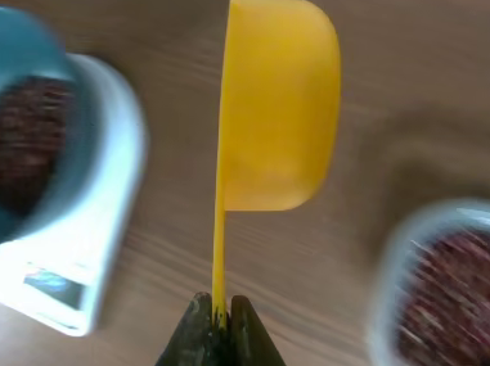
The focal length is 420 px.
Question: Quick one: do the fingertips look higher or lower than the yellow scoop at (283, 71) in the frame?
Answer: The fingertips are lower in the frame.

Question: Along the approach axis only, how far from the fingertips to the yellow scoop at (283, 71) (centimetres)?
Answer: That'd be 3.6 cm.

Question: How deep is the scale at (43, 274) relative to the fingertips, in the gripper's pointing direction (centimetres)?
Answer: 20.4 cm in the pointing direction.

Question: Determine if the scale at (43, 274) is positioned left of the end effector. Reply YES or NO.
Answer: YES

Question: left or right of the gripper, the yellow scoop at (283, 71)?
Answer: Pretty sure it's right.

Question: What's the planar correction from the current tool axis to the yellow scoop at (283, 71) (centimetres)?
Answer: Move 1.5 cm to the right and 4.8 cm up.

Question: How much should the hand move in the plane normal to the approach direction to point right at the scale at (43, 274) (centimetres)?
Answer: In the tool frame, pointing the fingers straight at the scale at (43, 274) calls for a shift of 15.4 cm to the left and 15.8 cm down.

